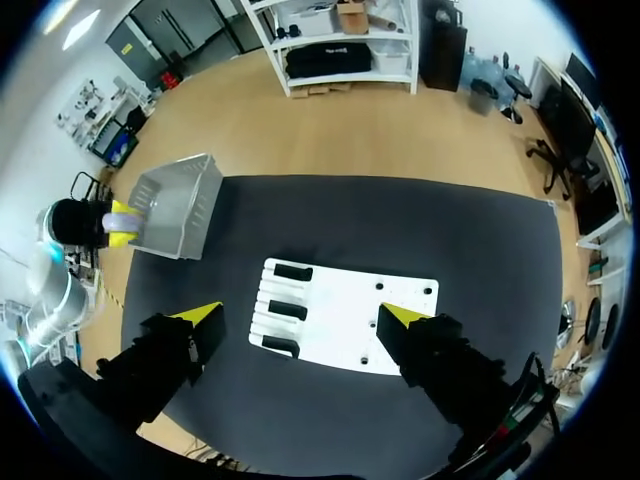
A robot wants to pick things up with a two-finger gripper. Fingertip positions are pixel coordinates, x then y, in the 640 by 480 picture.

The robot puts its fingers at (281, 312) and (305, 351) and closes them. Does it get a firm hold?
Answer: No

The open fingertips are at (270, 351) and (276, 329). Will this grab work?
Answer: Yes

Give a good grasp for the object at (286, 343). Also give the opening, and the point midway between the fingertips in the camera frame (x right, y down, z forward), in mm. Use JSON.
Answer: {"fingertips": [[281, 355], [287, 332]], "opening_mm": 42, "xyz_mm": [-38, 180, 310]}

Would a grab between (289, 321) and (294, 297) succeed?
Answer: Yes

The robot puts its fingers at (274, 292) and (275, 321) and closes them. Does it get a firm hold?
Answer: Yes

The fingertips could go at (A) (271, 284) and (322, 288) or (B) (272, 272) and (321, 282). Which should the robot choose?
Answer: B

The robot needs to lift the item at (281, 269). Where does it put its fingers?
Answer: [[294, 286], [299, 262]]

